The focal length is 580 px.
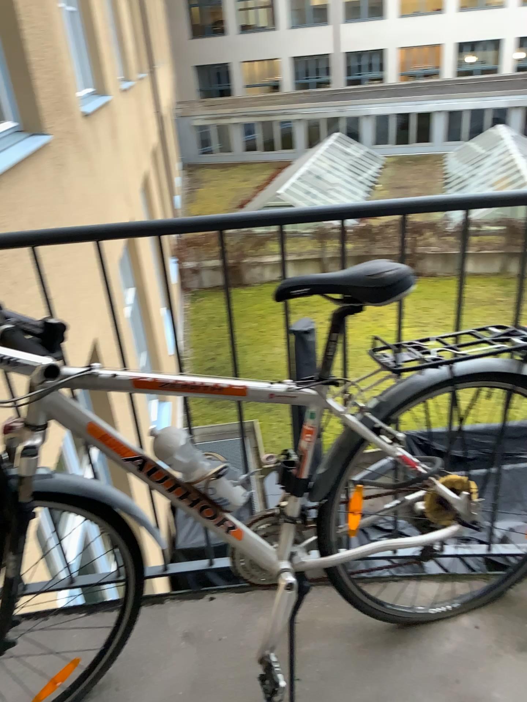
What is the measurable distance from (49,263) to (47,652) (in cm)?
181

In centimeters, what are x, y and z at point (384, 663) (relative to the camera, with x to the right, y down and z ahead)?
(29, 75, 137)

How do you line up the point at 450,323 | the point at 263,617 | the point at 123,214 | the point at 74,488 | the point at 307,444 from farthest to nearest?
1. the point at 123,214
2. the point at 263,617
3. the point at 450,323
4. the point at 307,444
5. the point at 74,488

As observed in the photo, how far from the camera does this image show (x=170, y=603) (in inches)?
60.7

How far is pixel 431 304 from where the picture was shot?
1.43 metres

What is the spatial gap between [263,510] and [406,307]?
58 centimetres

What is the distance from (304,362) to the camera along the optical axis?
1244 mm

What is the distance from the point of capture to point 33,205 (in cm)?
275

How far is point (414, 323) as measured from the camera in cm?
136

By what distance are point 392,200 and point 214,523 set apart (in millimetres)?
780

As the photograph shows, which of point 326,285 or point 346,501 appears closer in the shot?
point 326,285

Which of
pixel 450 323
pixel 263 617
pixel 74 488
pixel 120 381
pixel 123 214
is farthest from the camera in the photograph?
pixel 123 214

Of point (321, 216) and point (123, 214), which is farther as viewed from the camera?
point (123, 214)

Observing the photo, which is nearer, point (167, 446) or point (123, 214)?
point (167, 446)

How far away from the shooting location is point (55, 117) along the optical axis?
134 inches

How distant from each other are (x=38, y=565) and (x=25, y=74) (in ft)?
9.68

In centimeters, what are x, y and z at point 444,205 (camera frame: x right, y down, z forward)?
(39, -29, 123)

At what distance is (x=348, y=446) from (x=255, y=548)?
302 mm

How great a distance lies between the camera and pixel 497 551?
1421 millimetres

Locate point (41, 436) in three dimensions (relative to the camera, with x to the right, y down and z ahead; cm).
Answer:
(-40, 17, 105)

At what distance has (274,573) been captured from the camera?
1.29 metres

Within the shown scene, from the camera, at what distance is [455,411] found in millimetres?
1326

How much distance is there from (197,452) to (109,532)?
30cm
